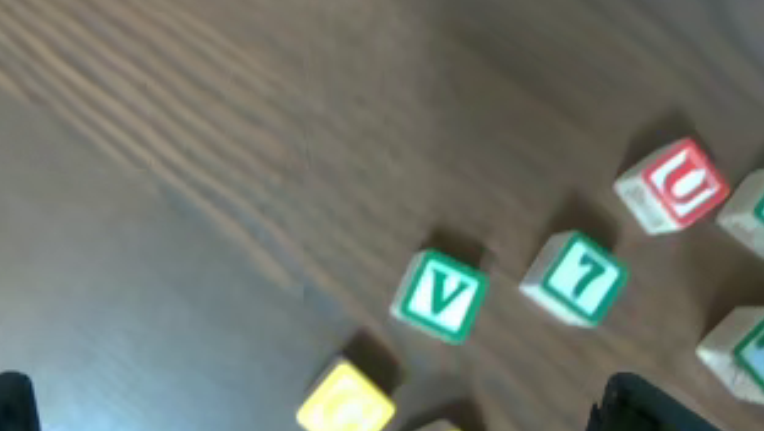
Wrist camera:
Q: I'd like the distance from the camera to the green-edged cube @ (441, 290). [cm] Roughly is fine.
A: around 34 cm
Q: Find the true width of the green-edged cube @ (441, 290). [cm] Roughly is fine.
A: around 3 cm
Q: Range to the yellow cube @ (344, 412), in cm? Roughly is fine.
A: around 33 cm
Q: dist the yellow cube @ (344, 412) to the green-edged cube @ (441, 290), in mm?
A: around 65 mm
